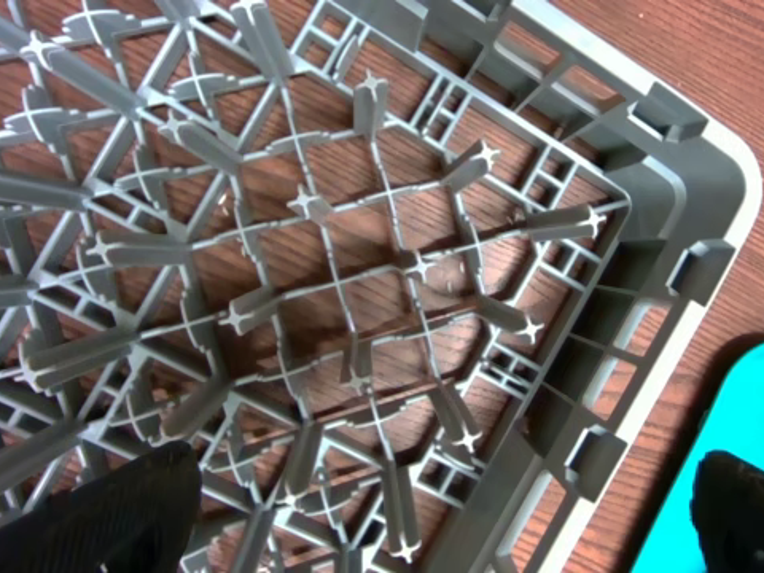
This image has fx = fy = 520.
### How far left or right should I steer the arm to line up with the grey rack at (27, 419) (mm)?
left: 213 millimetres

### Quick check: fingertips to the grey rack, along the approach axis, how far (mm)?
132 millimetres

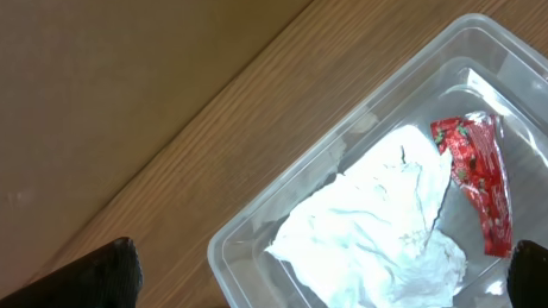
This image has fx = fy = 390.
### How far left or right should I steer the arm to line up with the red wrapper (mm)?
right: 139 millimetres

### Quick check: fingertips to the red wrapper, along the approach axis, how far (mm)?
259 millimetres

